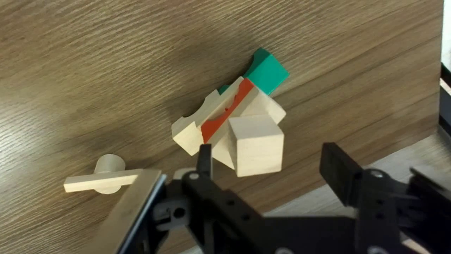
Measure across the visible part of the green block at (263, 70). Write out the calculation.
Real size ≈ 3.4 cm
Edge pixels: (252, 62), (281, 83)
Apparent size = √((281 - 252)² + (83 - 62)²) = 36 px
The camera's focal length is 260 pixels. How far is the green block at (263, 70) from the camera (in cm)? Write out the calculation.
Distance from the camera = focal length × real size / apparent size = 260 × 3.4 / 36 = 24.6 cm
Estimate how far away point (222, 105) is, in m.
0.23
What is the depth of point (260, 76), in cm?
23.9
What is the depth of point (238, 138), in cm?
15.9
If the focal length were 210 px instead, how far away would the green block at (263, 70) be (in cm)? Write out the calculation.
Distance from the camera = focal length × real size / apparent size = 210 × 3.4 / 36 = 19.8 cm
